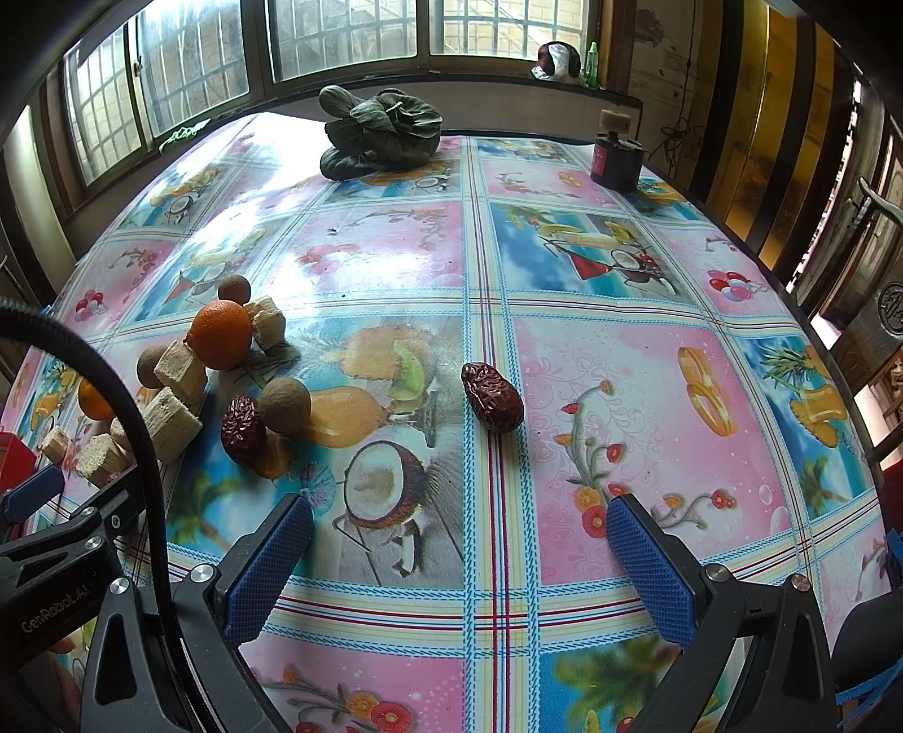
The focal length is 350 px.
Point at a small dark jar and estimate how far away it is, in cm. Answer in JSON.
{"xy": [616, 158], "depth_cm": 27.5}
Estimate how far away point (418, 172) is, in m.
0.31
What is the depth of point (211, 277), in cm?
20.4
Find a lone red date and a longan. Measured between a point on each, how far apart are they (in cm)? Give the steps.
Lone red date: at (491, 396), depth ≈ 12.2 cm
Longan: at (284, 398), depth ≈ 11.9 cm
Gap in the image plane ≈ 7.6 cm
Depth gap = 12.2 - 11.9 = 0.3 cm
Total distance = sqrt(gap in the image plane^2 + depth gap^2) = sqrt(7.6^2 + 0.3^2) = 7.6 cm
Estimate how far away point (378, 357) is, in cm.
15.3
